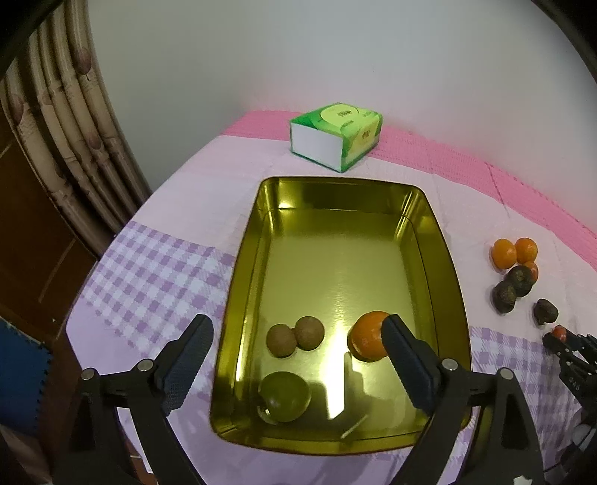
[request] In three-dimensional space, how far apart are pixel (x=175, y=426) and pixel (x=112, y=206), in cm? Roughly is fine.
[reply] 98 centimeters
[request] Which one is closer up, pixel (x=187, y=295) or pixel (x=175, y=426)?
[reply] pixel (x=175, y=426)
[request] Where along the depth axis is pixel (x=444, y=271), counting from the camera, in cm? Roughly is fine.
[reply] 17 centimeters
